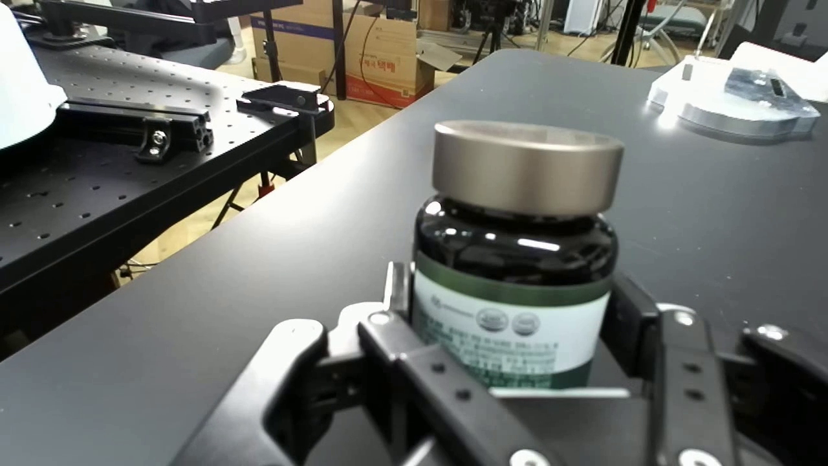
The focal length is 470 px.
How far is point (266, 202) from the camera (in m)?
0.385
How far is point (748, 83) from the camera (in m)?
0.671
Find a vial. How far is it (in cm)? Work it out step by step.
Location: (515, 241)
Opposite edges: (414, 248), (615, 263)
Apparent size = √((615 - 414)² + (263 - 248)²) = 202 px
Real size ≈ 5.5 cm
Distance = focal length · real size / apparent size = 470 · 5.5 / 202 = 12.8 cm
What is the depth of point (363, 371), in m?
0.116
